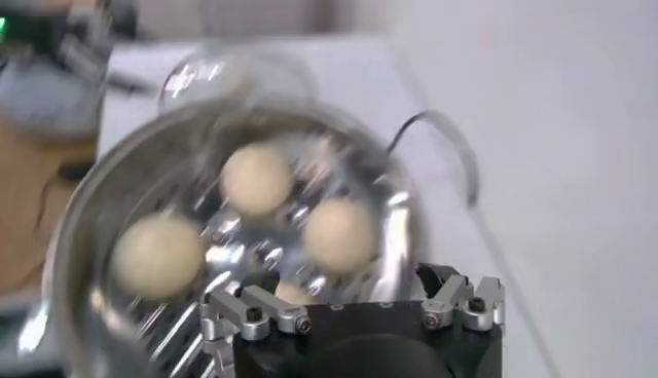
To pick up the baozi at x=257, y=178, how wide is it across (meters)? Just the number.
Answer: 0.076
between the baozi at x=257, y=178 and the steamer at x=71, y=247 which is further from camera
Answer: baozi
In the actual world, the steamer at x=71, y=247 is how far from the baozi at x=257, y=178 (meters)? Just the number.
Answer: 0.163
